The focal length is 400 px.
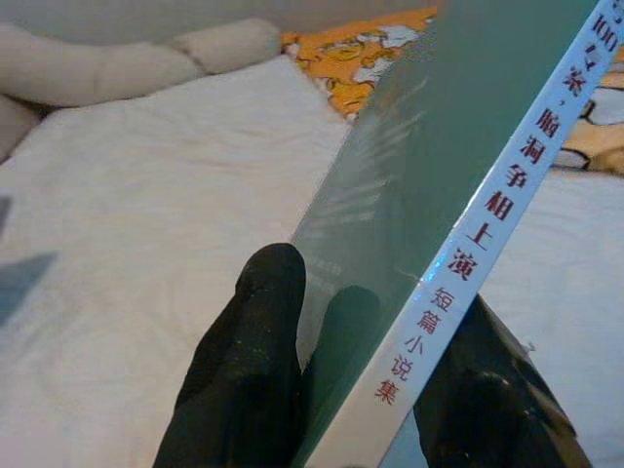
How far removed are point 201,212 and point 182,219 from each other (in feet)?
0.09

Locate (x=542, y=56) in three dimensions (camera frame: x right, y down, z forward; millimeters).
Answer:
(41, -33, 72)

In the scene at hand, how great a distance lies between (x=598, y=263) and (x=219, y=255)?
41.2cm

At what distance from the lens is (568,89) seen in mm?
66

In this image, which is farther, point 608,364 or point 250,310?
point 608,364

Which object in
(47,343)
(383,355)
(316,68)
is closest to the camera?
(383,355)

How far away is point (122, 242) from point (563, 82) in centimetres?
56.6

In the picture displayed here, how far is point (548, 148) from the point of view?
0.07 m

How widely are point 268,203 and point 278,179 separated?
0.200 ft

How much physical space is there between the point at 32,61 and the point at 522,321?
1185 mm

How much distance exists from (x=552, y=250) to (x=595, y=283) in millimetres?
52

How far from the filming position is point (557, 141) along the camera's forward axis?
0.07 m

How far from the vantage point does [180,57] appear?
1.10m

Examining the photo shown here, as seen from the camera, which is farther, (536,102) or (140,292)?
(140,292)

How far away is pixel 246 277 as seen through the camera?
0.08 m

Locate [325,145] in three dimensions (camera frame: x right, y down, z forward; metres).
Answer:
(0.017, -0.160, 0.685)

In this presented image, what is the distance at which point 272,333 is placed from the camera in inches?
2.59

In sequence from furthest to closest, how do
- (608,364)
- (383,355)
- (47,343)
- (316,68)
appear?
1. (316,68)
2. (47,343)
3. (608,364)
4. (383,355)

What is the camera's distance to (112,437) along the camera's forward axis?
32.0cm

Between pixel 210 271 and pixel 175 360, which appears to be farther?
pixel 210 271

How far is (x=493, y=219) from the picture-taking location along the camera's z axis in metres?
0.06

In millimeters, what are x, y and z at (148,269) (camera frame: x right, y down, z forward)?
(-203, 37, 486)

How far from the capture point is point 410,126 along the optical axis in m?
0.12
